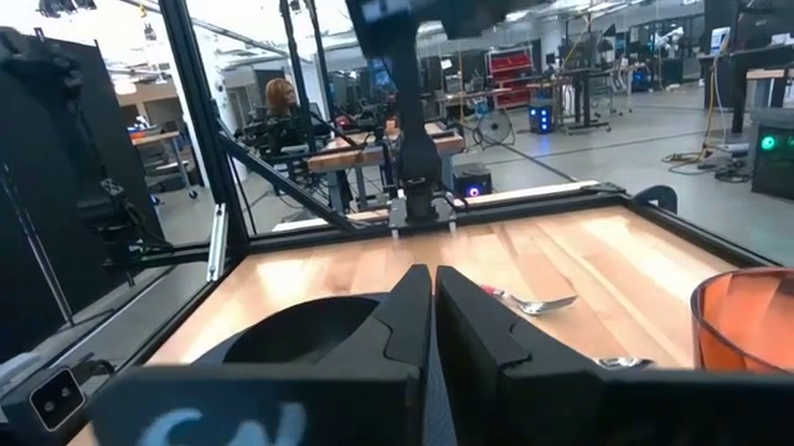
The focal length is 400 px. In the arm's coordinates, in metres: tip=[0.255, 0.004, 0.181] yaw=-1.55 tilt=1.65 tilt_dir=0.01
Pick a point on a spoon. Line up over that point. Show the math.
Spoon: at (536, 301)
Going straight down, the gripper lands: below the image
Offset right in the image ≈ 0.117 m
Offset up in the image ≈ 0.300 m
Image right, in the arm's axes = (cos(yaw), sin(yaw)) = (cos(-1.55), sin(-1.55)) = (0.021, -1.000)
Image up, in the arm's axes = (-sin(yaw), cos(yaw)) = (1.000, 0.021)
Move = offset right × image right + offset up × image up = 0.117 × (0.021, -1.000) + 0.300 × (1.000, 0.021) = (0.302, -0.111) m
Target = tip + move = (0.255, 0.004) + (0.302, -0.111) = (0.557, -0.107) m
Distance to move = √(0.302² + (-0.111)²) = 0.322 m
Lined up before moving (within 0.02 m)? 0.322 ≥ 0.02, so no
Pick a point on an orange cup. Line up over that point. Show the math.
Orange cup: at (744, 325)
Going straight down, the gripper lands: below the image
Offset right in the image ≈ 0.132 m
Offset up in the image ≈ 0.052 m
Image right, in the arm's axes = (cos(yaw), sin(yaw)) = (cos(-1.55), sin(-1.55)) = (0.021, -1.000)
Image up, in the arm's axes = (-sin(yaw), cos(yaw)) = (1.000, 0.021)
Move = offset right × image right + offset up × image up = 0.132 × (0.021, -1.000) + 0.052 × (1.000, 0.021) = (0.055, -0.131) m
Target = tip + move = (0.255, 0.004) + (0.055, -0.131) = (0.310, -0.127) m
Distance to move = √(0.055² + (-0.131)²) = 0.142 m
Lined up before moving (within 0.02 m)? 0.142 ≥ 0.02, so no
